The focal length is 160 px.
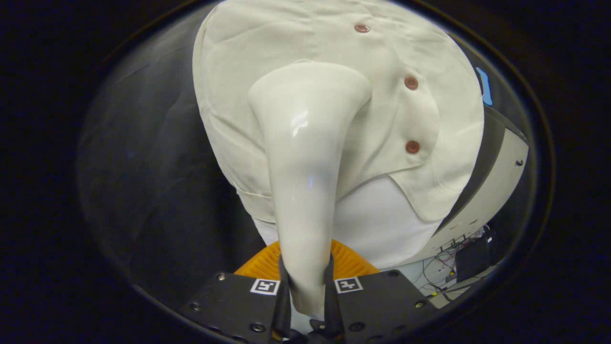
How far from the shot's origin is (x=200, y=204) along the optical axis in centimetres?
29.6

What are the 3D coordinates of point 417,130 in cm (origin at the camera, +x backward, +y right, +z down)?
(-12.5, 10.9, -5.6)

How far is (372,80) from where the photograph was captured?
0.352ft

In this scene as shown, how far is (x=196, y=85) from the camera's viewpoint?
0.425 ft

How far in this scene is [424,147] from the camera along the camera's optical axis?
13.5cm

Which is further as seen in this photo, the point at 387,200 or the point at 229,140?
the point at 387,200

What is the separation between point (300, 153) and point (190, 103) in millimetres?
329

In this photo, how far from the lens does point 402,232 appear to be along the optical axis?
0.705 ft

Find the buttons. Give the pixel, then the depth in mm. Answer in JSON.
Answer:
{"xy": [411, 83], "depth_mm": 100}

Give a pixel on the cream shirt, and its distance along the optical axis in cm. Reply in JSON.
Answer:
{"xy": [229, 119], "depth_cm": 15.1}

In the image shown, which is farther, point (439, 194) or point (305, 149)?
point (439, 194)

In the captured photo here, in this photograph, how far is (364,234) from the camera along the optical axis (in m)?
0.219

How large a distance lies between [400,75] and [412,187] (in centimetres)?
15.3

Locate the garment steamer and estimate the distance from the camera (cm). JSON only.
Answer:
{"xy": [305, 162], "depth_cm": 9.1}

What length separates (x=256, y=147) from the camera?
0.549ft

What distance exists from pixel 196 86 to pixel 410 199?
347 mm

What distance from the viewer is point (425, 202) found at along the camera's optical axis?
183 millimetres

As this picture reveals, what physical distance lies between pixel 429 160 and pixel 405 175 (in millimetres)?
38

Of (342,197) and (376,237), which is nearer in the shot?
(342,197)

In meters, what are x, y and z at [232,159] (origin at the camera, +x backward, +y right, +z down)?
(-0.181, -0.099, -0.027)
